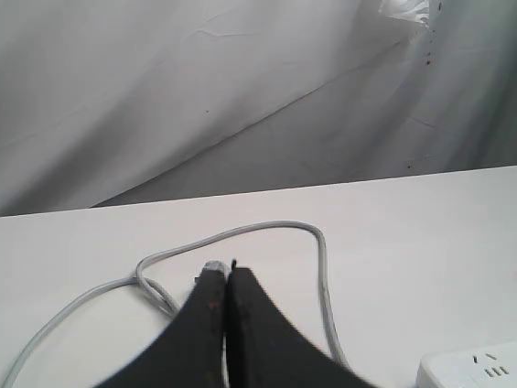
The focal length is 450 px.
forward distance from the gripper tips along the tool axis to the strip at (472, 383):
15.8 cm
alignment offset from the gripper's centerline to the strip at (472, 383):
right by 17.7 cm; down by 16.6 cm
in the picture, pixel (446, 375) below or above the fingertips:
below
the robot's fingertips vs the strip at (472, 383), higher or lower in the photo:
higher
